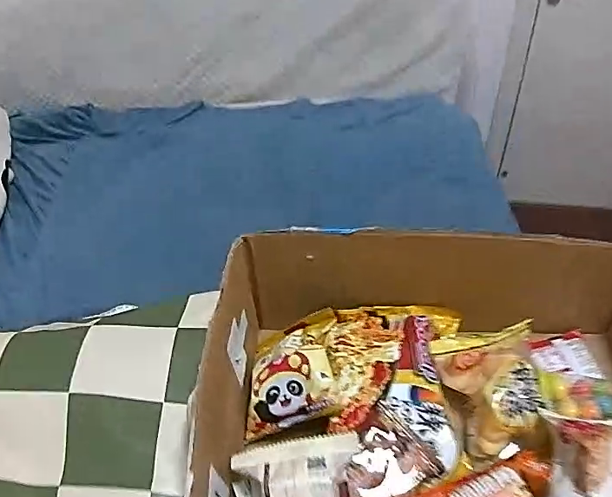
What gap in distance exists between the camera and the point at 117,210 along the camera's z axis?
113.1 centimetres

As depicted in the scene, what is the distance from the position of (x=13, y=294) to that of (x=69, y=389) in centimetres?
71.3

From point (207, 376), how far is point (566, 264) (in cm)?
26.5

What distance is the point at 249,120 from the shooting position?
141.6 centimetres

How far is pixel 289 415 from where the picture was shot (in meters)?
0.332

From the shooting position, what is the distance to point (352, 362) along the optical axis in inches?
13.94

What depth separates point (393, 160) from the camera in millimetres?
1256

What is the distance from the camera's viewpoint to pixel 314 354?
0.344m

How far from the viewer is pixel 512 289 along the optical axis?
37.8cm

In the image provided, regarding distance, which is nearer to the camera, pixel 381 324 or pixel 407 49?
pixel 381 324

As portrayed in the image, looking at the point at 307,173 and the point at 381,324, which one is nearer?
the point at 381,324

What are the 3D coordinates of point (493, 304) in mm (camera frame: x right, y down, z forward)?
(144, 39, 388)

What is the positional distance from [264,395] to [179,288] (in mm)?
640

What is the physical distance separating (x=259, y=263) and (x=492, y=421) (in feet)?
0.645

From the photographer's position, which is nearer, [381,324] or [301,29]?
[381,324]

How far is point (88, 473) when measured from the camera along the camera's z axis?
0.318 meters

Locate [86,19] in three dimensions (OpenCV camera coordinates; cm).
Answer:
(-63.5, -69.9, 135.5)
